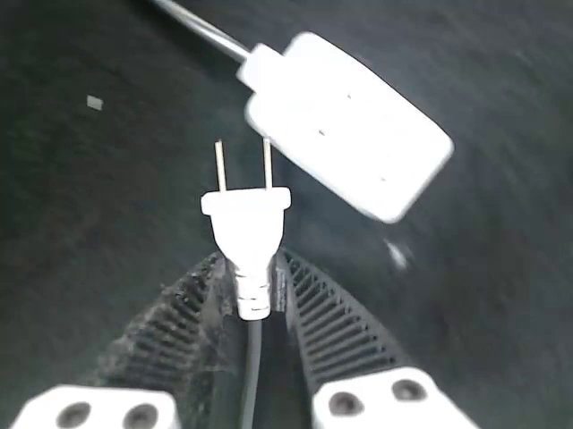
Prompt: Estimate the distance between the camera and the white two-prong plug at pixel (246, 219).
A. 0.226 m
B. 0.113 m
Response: B

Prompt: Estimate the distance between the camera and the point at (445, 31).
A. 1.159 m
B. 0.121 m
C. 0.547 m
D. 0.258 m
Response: B

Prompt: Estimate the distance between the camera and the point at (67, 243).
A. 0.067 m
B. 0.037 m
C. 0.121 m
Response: C

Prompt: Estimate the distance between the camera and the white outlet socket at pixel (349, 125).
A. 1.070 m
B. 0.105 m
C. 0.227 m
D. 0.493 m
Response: B

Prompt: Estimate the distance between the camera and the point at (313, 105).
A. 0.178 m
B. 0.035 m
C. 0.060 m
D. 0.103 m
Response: D

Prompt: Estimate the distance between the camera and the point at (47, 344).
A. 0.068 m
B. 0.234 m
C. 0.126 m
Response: C

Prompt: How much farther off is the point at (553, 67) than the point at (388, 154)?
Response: 0.021 m

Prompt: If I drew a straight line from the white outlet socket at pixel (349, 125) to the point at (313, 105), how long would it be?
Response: 0.011 m

